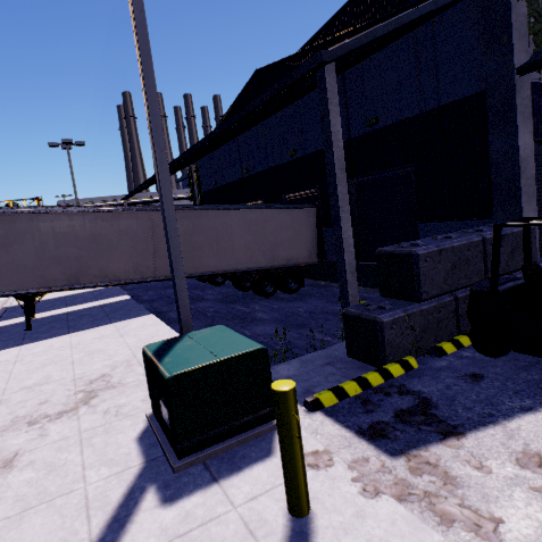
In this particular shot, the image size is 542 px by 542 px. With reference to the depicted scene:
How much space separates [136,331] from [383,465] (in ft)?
24.9

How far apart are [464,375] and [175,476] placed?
4.50m

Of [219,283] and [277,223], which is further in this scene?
[219,283]

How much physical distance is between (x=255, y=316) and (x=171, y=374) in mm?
8749

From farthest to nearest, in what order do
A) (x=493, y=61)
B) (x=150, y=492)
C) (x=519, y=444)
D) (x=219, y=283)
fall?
(x=219, y=283), (x=493, y=61), (x=519, y=444), (x=150, y=492)

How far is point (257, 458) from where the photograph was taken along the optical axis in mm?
4189

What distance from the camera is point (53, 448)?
15.4 feet

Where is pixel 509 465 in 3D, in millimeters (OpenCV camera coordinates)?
(2391, 1959, 4015)

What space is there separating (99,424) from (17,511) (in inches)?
62.3

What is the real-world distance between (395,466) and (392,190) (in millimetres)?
11147

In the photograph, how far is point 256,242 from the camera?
15.4m

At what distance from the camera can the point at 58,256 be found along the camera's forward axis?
11.5 m

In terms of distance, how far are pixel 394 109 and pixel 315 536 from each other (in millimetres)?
12758

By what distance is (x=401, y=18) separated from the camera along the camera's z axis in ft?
24.1

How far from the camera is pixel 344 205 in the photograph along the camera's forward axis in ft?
23.3

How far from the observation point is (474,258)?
7586 mm

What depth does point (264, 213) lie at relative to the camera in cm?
1552

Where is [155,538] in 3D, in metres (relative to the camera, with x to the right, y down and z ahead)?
(-1.04, 2.36, 3.24)

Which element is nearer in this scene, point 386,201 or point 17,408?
point 17,408

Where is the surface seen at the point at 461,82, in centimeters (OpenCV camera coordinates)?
(534, -536, 1062)

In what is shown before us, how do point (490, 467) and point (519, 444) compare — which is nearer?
point (490, 467)

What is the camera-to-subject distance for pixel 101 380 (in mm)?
6788

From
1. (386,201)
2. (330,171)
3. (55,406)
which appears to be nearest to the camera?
(55,406)
